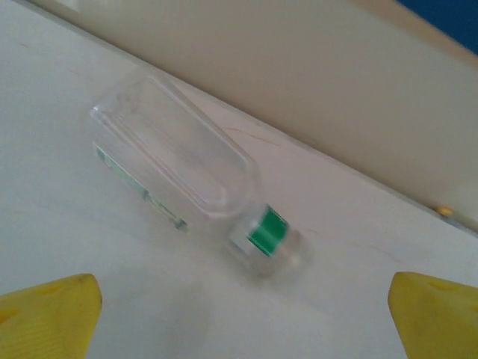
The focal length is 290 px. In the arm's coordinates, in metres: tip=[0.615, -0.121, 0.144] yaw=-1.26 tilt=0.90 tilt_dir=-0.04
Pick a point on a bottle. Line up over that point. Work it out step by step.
Bottle: pixel (153, 137)
Going straight down, the gripper lands at: (175, 292)
Gap right in the picture ≈ -0.028 m
Gap up in the picture ≈ 0.083 m
Picture right, in the arm's axes = (cos(yaw), sin(yaw)) = (cos(-1.26), sin(-1.26)) = (0.306, -0.952)
Picture up, in the arm's axes = (-sin(yaw), cos(yaw)) = (0.952, 0.306)
Move = gap right × picture right + gap up × picture up = -0.028 × (0.306, -0.952) + 0.083 × (0.952, 0.306) = (0.070, 0.052) m
Target = tip + move = (0.615, -0.121) + (0.070, 0.052) = (0.685, -0.069) m
Length of the move = √(0.070² + 0.052²) = 0.087 m
Already lined up (within 0.02 m)? 0.087 ≥ 0.02, so no
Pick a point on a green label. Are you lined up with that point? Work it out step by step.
Green label: pixel (180, 224)
Going straight down, the gripper lands at: (175, 292)
Gap right in the picture ≈ -0.003 m
Gap up in the picture ≈ 0.040 m
Picture right, in the arm's axes = (cos(yaw), sin(yaw)) = (cos(-1.26), sin(-1.26)) = (0.306, -0.952)
Picture up, in the arm's axes = (-sin(yaw), cos(yaw)) = (0.952, 0.306)
Move = gap right × picture right + gap up × picture up = -0.003 × (0.306, -0.952) + 0.040 × (0.952, 0.306) = (0.037, 0.015) m
Target = tip + move = (0.615, -0.121) + (0.037, 0.015) = (0.652, -0.106) m
Length of the move = √(0.037² + 0.015²) = 0.040 m
Lined up (within 0.02 m)? 0.040 ≥ 0.02, so no
